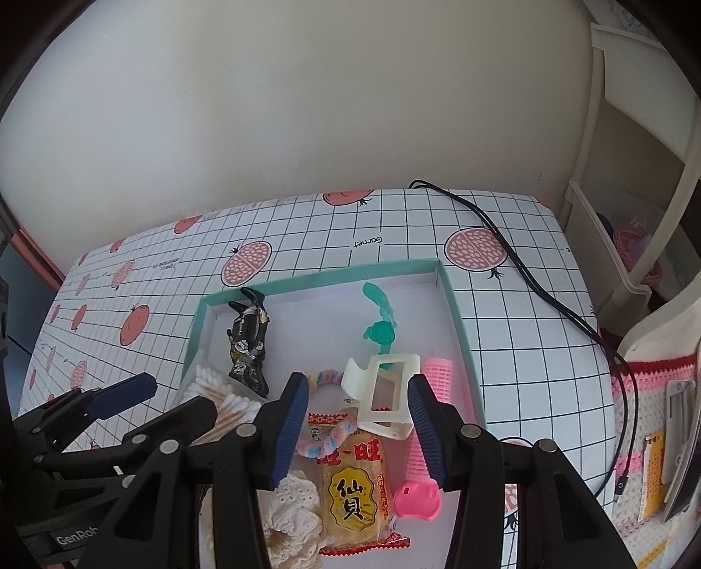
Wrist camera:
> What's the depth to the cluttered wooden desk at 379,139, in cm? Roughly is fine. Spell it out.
not in the image
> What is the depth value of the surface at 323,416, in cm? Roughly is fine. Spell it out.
eighteen centimetres
